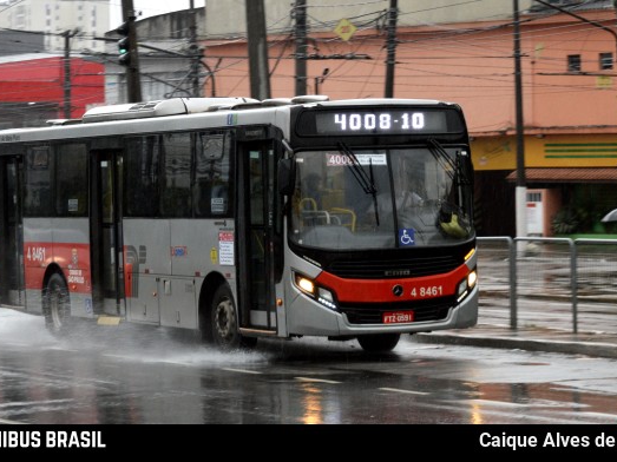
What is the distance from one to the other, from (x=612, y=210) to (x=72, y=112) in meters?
37.3

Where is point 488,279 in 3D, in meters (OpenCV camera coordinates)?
(2.72, 0.74, 21.73)

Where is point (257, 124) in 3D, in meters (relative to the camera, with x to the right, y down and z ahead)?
(-0.60, -1.27, 17.08)

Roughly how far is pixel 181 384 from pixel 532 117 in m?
41.4

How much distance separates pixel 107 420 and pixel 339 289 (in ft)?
15.8

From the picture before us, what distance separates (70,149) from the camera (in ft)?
70.4

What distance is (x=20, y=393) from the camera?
14.2 metres

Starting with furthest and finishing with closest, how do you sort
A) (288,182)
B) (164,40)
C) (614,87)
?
(164,40) → (614,87) → (288,182)

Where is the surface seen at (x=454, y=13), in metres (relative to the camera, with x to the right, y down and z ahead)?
(5.91, -8.80, 58.27)

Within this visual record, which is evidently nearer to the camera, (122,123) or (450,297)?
(450,297)

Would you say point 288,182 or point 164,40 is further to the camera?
point 164,40

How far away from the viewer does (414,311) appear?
1661cm

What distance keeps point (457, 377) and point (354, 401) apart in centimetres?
231

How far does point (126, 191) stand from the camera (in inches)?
786

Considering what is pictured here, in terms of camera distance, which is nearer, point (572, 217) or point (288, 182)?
point (288, 182)

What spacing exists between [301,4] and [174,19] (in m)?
37.6

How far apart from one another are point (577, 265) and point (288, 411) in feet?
25.0

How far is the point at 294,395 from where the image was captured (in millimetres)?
13609

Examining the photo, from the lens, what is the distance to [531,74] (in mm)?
53930

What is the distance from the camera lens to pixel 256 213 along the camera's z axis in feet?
56.3

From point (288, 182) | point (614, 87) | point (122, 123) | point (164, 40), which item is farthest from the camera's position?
point (164, 40)

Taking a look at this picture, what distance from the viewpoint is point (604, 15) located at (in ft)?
171

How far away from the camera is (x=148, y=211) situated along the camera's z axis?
19463 mm
